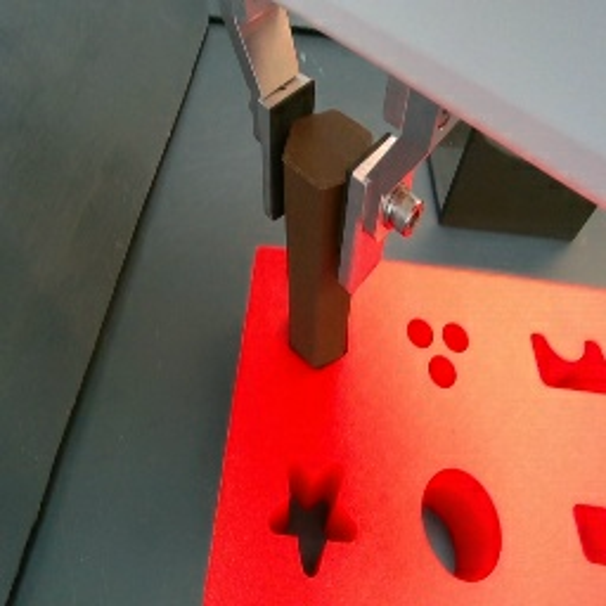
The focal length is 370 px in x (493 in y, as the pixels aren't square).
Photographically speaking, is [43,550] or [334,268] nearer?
[334,268]

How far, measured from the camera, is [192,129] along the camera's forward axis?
0.360 meters

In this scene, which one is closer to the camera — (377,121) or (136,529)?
(136,529)

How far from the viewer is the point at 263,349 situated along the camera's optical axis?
0.200 m

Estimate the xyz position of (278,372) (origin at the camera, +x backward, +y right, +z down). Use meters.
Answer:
(-0.194, -0.009, 0.026)

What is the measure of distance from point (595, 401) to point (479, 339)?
0.062m

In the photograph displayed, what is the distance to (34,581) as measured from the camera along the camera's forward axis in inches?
7.48

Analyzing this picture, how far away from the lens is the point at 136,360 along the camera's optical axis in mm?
248

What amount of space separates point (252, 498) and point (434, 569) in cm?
8.1

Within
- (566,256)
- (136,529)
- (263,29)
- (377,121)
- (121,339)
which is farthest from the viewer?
(377,121)

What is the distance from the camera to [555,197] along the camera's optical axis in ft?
0.951

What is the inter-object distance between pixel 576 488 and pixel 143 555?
220 mm

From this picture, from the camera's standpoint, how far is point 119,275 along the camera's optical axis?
0.915 ft

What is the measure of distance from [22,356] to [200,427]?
0.103 meters

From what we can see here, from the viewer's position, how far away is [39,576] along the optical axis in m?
0.191

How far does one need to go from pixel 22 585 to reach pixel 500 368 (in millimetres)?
266

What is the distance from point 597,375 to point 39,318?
12.88 inches

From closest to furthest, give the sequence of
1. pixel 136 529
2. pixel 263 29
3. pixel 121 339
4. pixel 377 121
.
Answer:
pixel 263 29 → pixel 136 529 → pixel 121 339 → pixel 377 121

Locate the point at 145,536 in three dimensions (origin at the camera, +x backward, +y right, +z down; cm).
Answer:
(-20.2, -8.2, 9.5)

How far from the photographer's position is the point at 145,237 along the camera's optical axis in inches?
11.65

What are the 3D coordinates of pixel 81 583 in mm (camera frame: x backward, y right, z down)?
(-190, -111, 108)

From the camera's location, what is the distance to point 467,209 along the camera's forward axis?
0.996 feet

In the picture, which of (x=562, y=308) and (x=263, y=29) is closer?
(x=263, y=29)
